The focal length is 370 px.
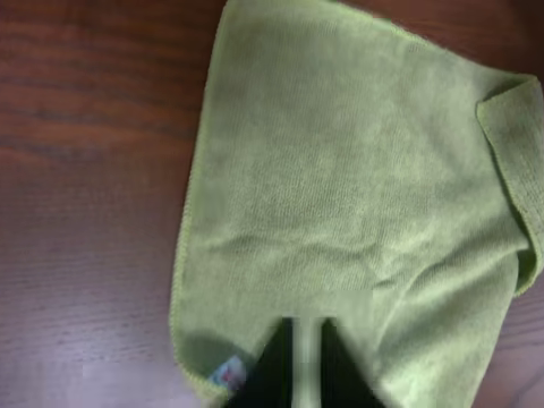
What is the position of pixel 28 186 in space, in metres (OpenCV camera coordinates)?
(-0.124, -0.009, 0.198)

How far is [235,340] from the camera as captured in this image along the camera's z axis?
0.753ft

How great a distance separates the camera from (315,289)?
0.795 feet

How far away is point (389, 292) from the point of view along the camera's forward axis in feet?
0.842

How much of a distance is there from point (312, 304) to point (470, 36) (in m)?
0.232

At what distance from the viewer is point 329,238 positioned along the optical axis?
0.243 meters

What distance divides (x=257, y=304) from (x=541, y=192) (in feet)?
0.784

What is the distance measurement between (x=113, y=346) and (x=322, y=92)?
0.641ft

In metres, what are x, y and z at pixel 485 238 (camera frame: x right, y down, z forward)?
(0.168, 0.027, 0.276)

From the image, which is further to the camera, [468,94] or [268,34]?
[468,94]

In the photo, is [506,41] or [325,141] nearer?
[325,141]

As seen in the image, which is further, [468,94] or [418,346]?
[468,94]

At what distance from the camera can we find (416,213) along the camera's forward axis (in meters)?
0.260

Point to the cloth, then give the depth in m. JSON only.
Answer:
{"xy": [357, 183], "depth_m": 0.247}

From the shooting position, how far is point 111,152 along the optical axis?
0.207 metres

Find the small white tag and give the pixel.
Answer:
(230, 371)

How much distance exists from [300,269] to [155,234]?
0.300 feet

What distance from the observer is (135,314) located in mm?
214

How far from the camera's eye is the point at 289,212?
0.235 m
